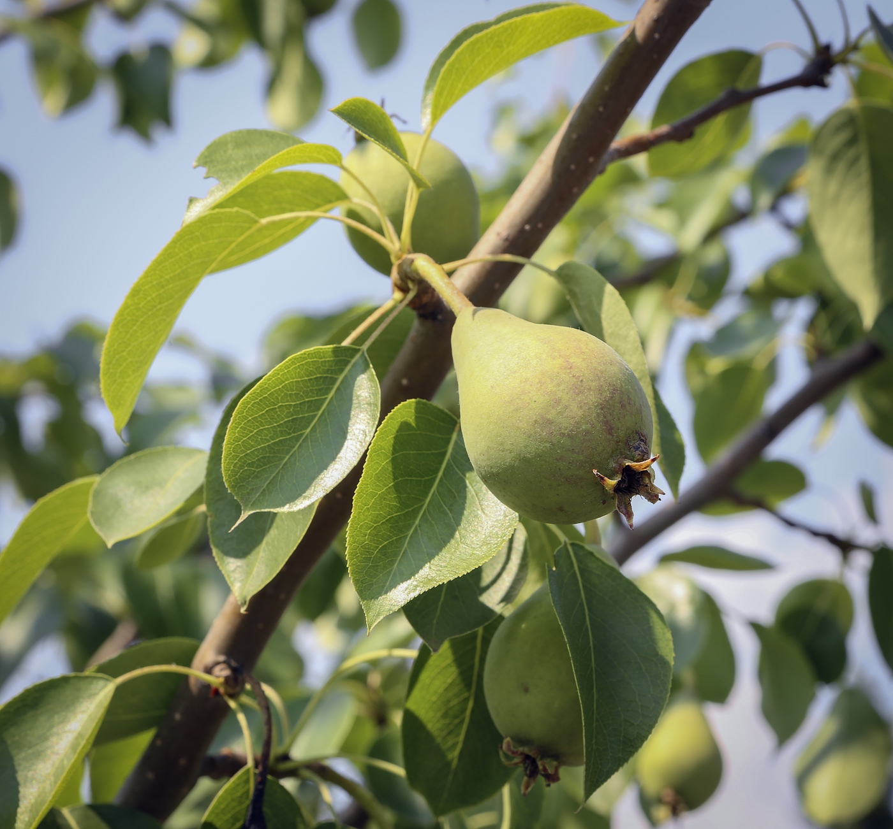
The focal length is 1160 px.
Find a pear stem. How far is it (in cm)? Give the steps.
Pixel: (440, 283)
Edge pixels: (414, 256), (465, 308)
Apparent size = √((465 - 414)² + (308 - 256)²) = 73 px
True size ≈ 1.6 cm
Depth = focal length · true size / apparent size = 1160 · 1.6 / 73 = 25.4 cm
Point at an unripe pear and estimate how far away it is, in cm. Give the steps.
Pixel: (551, 418)
Edge pixels: (460, 313), (631, 524)
Apparent size = √((631 - 460)² + (524 - 313)²) = 272 px
True size ≈ 5.1 cm
Depth = focal length · true size / apparent size = 1160 · 5.1 / 272 = 21.8 cm
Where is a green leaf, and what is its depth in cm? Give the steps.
Pixel: (611, 657)
Edge pixels: (582, 545), (627, 759)
Apparent size = √((627 - 582)² + (759 - 545)²) = 219 px
True size ≈ 4.8 cm
Depth = focal length · true size / apparent size = 1160 · 4.8 / 219 = 25.4 cm
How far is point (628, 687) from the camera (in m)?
0.255
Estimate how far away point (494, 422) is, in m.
0.222
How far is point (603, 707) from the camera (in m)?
0.251
